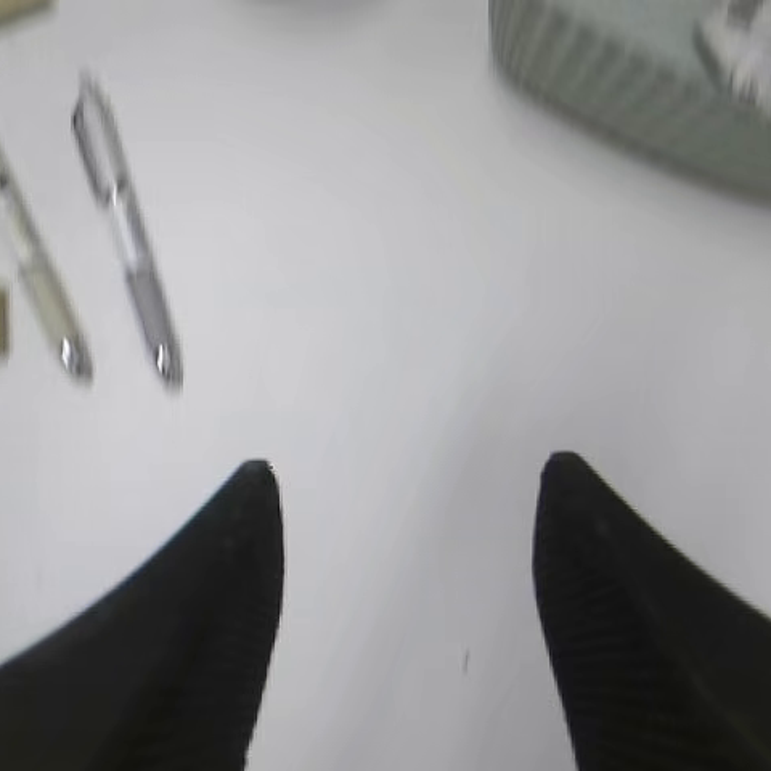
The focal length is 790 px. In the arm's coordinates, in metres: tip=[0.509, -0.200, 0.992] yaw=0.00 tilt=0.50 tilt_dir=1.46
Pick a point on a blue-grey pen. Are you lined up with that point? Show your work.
Blue-grey pen: pixel (95, 129)
Spot straight below the gripper: (377, 453)
Error right in the image ≈ -0.114 m
Error up in the image ≈ 0.135 m
Image right, in the arm's axes = (cos(yaw), sin(yaw)) = (cos(0.00), sin(0.00)) = (1.000, 0.000)
Image up, in the arm's axes = (-sin(yaw), cos(yaw)) = (0.000, 1.000)
Move = error right × image right + error up × image up = -0.114 × (1.000, 0.000) + 0.135 × (0.000, 1.000) = (-0.114, 0.135) m
New position = tip + move = (0.509, -0.200) + (-0.114, 0.135) = (0.395, -0.065) m
Length of the move = √((-0.114)² + 0.135²) = 0.177 m
Lined up (within 0.02 m)? 0.177 ≥ 0.02, so no
